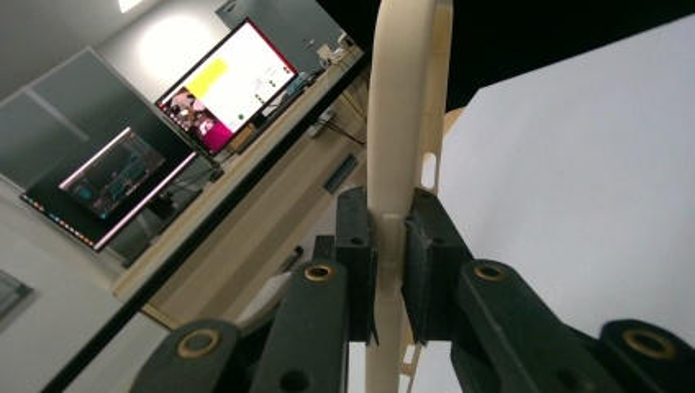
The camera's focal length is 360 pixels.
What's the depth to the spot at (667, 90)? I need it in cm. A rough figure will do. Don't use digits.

Thirty centimetres.

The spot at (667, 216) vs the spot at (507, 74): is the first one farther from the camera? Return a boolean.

False

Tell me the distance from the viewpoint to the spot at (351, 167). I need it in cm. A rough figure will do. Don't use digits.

One hundred sixty-five centimetres.

